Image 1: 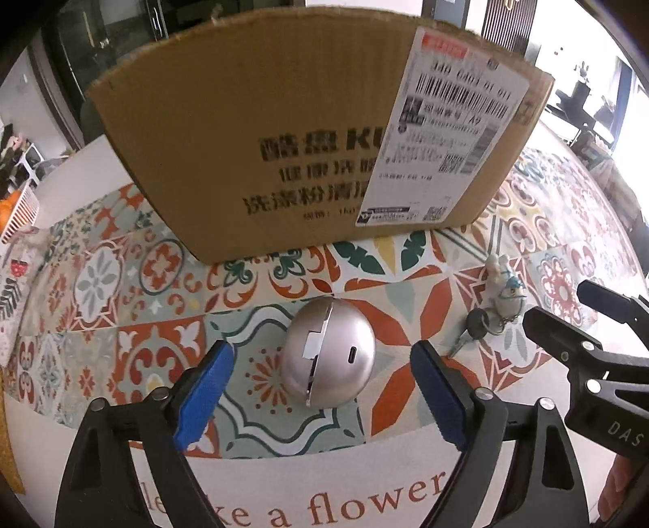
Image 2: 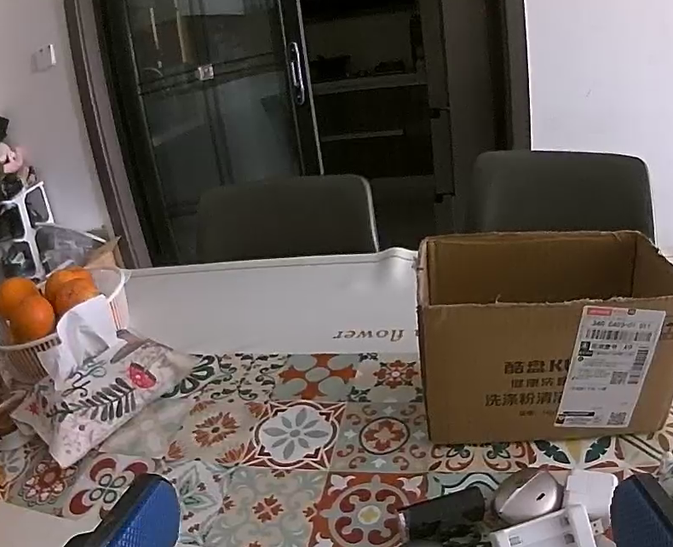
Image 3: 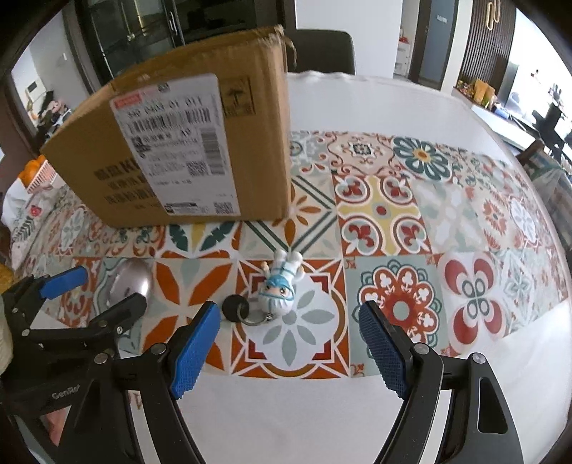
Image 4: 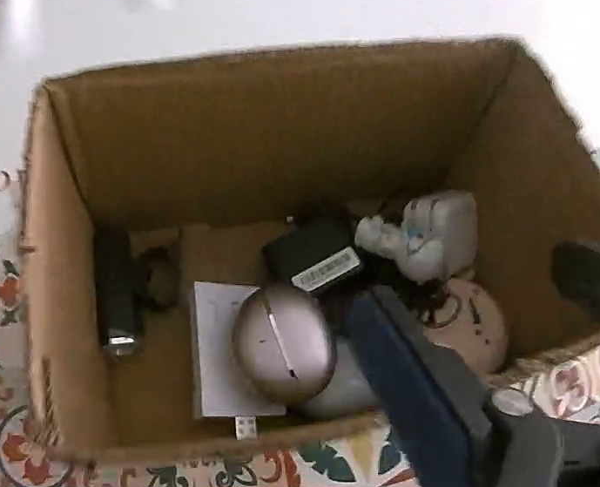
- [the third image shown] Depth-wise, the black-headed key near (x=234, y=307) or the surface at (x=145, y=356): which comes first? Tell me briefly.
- That would be the surface at (x=145, y=356).
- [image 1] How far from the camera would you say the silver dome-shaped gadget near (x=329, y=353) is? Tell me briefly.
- About 4.8 inches.
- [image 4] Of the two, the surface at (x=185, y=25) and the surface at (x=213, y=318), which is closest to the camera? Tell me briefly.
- The surface at (x=213, y=318) is nearer.
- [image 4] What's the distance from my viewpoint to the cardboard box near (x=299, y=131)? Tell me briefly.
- It's roughly 10.3 inches from the lens.
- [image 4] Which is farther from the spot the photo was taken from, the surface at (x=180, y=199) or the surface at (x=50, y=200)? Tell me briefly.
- The more distant is the surface at (x=180, y=199).
